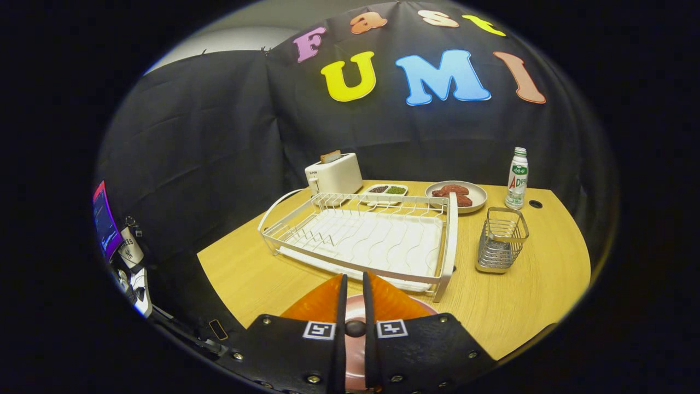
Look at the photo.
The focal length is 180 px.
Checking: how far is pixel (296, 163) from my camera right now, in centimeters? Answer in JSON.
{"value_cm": 102.3}
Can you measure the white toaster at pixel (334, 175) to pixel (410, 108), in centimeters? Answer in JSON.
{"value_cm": 44.0}
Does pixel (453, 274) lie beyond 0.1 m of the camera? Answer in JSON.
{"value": true}
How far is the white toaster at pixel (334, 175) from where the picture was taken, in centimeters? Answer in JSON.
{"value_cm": 58.0}
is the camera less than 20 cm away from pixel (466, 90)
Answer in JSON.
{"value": false}
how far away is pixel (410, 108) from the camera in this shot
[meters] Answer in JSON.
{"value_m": 0.595}
